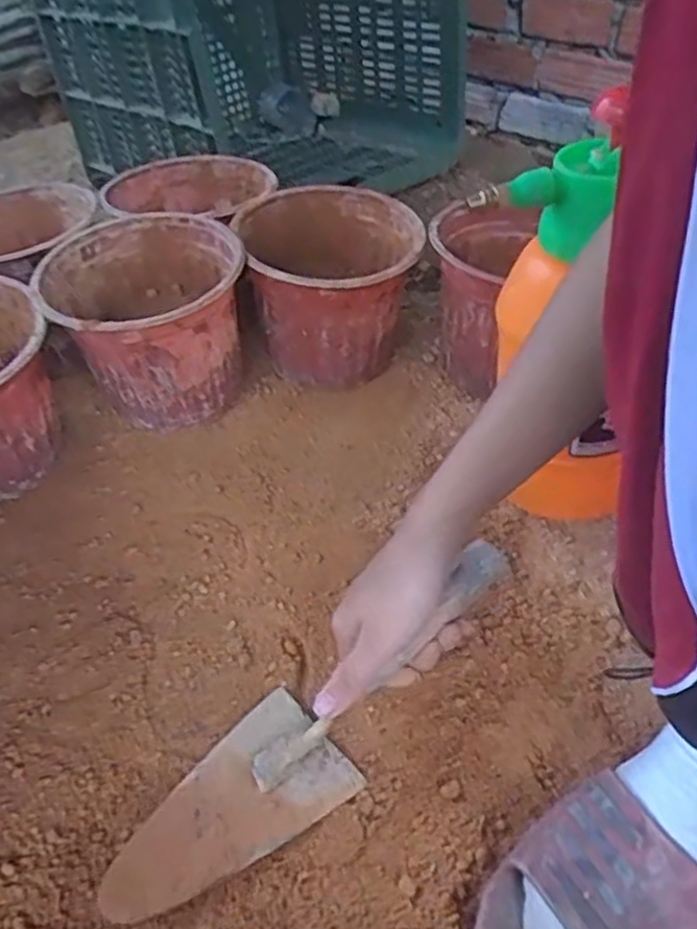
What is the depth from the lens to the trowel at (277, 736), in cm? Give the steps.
Edges: (106, 872), (505, 573)
True size across the line of sight: about 30.9 cm
Apparent size = sqrt((505 - 106)^2 + (872 - 573)^2) = 499 px
Focal length: about 740 px
Distance = focal length * true size / apparent size = 740 * 30.9 / 499 = 45.8 cm
